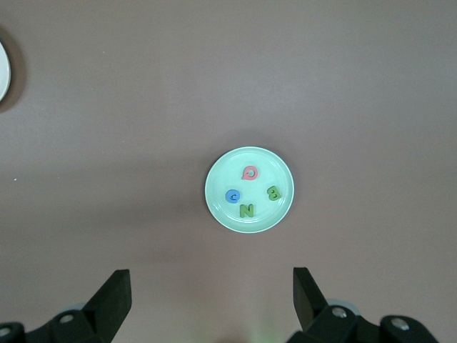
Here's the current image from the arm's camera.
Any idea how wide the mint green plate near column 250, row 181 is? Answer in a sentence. The breadth of the mint green plate near column 250, row 181 is about 19.8 cm.
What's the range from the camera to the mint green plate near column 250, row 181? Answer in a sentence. The distance from the camera to the mint green plate near column 250, row 181 is 63.1 cm.
